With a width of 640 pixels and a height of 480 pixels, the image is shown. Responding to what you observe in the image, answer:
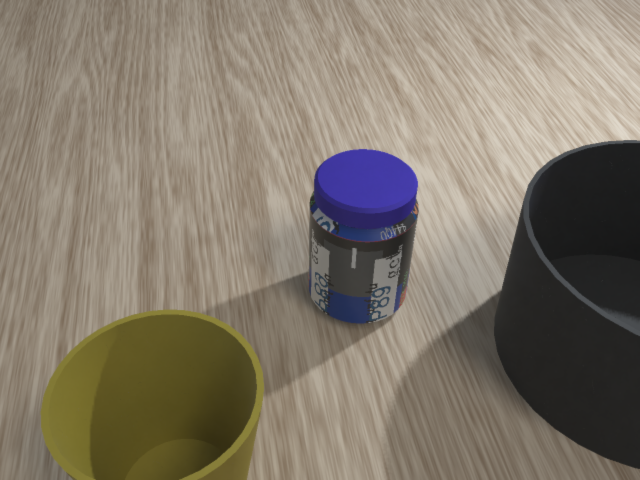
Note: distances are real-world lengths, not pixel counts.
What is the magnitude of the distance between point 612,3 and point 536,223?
1.624ft

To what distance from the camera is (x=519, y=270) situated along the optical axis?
0.366 m

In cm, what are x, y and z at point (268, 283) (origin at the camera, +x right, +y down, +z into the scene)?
(-3.4, 2.9, 45.2)

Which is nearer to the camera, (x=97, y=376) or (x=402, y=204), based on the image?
(x=97, y=376)

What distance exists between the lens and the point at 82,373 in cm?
30.4

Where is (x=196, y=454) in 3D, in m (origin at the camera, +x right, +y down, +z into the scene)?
(-0.064, 0.111, 0.356)

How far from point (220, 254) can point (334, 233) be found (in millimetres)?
122

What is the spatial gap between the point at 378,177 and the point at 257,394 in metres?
0.153

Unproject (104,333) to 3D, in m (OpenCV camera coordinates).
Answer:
(-0.097, 0.042, 0.308)

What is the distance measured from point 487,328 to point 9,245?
0.327m

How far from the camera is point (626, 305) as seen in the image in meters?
0.438

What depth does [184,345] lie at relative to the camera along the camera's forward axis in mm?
326

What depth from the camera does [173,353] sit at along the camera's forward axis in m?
0.329

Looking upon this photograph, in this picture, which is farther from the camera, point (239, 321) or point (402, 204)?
point (239, 321)

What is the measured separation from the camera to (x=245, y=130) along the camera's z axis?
1.918 ft

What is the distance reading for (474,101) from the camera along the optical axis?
62.6cm

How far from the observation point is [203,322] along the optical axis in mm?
314

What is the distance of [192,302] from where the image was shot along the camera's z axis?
439 mm

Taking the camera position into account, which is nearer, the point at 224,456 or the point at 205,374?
the point at 224,456

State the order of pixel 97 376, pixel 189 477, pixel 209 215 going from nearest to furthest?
pixel 189 477, pixel 97 376, pixel 209 215

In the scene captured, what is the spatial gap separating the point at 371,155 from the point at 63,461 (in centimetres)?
23.1

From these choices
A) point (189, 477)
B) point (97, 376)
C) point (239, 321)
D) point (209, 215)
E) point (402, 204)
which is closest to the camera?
point (189, 477)

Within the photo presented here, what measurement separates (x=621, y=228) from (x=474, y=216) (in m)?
0.101
